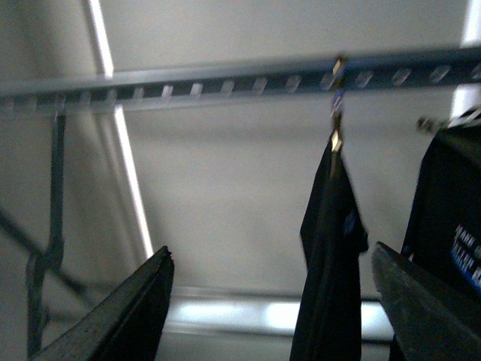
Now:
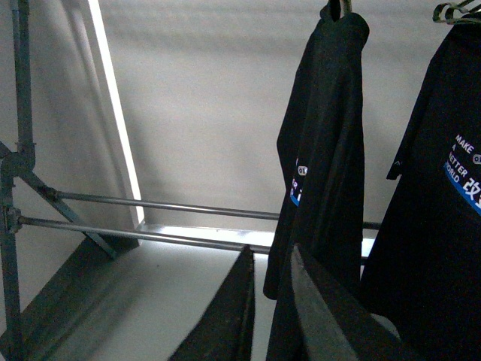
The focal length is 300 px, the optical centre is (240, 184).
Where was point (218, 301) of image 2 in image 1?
on the gripper
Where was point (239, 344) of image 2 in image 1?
on the gripper
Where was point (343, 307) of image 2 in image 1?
on the gripper
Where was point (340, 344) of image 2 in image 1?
on the gripper
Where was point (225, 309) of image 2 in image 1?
on the gripper
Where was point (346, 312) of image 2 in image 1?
on the gripper
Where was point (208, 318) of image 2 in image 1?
on the gripper
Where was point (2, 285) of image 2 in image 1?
out of view
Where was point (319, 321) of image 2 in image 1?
on the gripper
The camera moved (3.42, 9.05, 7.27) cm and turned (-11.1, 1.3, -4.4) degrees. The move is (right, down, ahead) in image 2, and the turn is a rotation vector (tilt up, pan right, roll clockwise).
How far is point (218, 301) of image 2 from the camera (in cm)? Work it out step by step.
Match in image 1: it moves with the camera, so can't triangulate
Depth by eye ≈ 7.0 cm
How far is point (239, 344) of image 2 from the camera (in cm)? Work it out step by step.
Match in image 1: it moves with the camera, so can't triangulate
Depth by eye ≈ 6.7 cm
